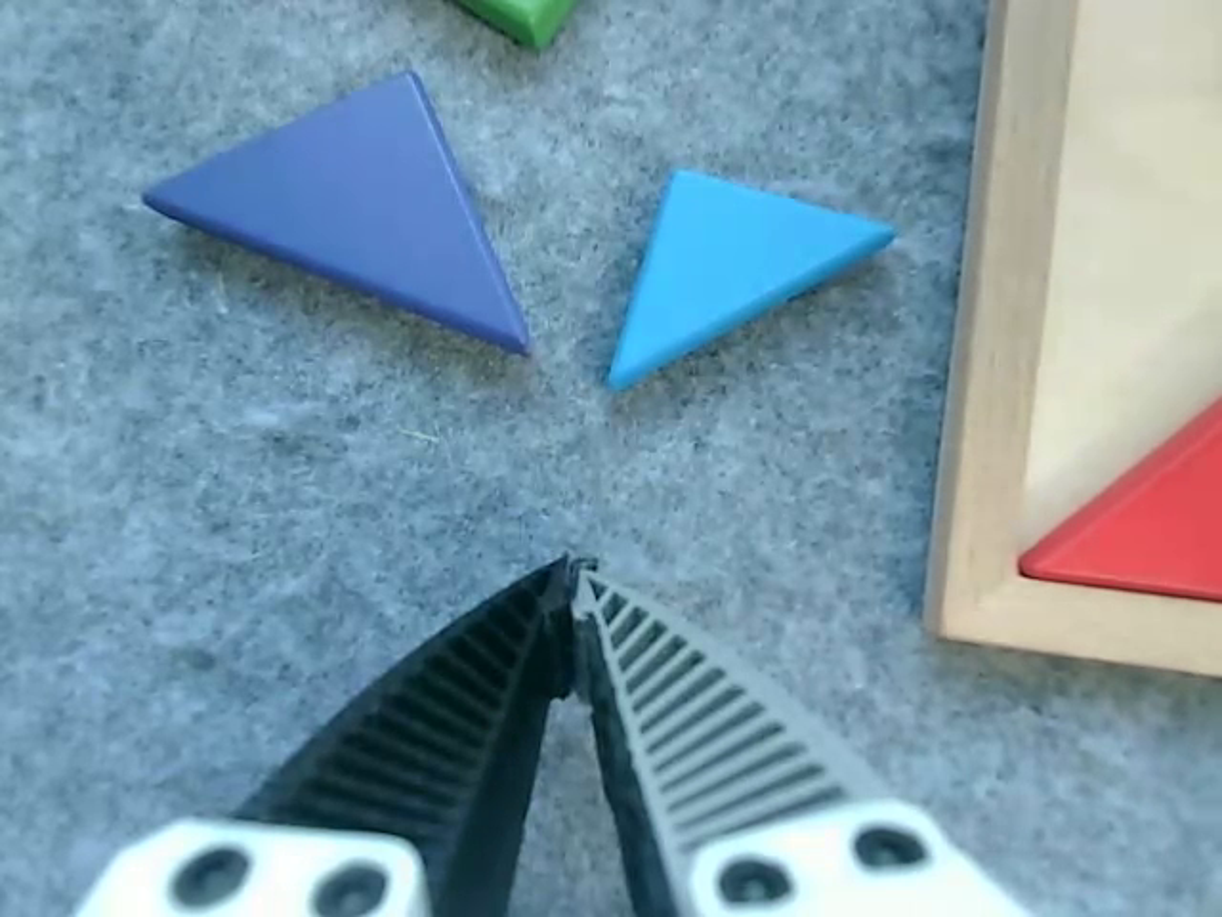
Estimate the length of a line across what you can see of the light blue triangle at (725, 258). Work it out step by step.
Actual size ≈ 2.4 cm
Endpoints: (680, 171), (755, 315)
Apparent size = √((755 - 680)² + (315 - 171)²) = 162 px
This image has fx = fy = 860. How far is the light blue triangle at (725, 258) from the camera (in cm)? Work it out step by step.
Distance = focal length × actual size / apparent size = 860 × 2.4 / 162 = 12.7 cm
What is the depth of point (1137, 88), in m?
0.13
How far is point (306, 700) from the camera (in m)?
0.13
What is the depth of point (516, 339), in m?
0.13
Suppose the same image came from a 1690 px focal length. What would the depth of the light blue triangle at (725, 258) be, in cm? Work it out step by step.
Distance = focal length × actual size / apparent size = 1690 × 2.4 / 162 = 25.0 cm
